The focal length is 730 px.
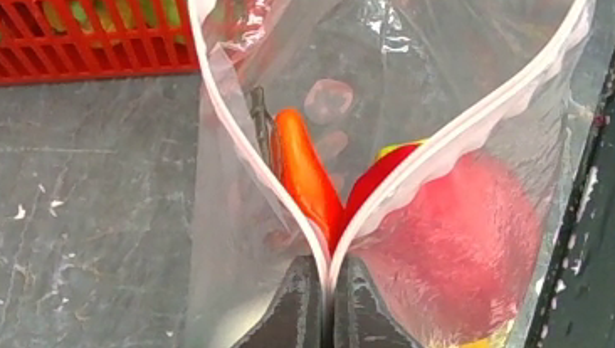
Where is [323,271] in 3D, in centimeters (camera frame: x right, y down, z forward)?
(0.3, 1.8, 13.1)

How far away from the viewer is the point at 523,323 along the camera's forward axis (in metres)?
0.46

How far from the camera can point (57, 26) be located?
1.607 ft

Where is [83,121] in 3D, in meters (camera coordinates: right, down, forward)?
(-0.166, -0.038, 0.545)

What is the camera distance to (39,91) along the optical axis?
0.56m

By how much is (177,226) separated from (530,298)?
0.24 meters

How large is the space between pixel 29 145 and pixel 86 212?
74mm

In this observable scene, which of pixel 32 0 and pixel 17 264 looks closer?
pixel 32 0

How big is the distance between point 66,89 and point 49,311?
0.570 feet

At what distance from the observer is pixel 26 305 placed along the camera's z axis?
484 millimetres

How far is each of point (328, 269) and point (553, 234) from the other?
38.9 cm

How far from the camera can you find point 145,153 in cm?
53.1

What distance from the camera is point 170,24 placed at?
49.3 centimetres

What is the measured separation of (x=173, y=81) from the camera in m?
0.56

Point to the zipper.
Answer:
(197, 10)

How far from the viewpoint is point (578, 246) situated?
1.573ft
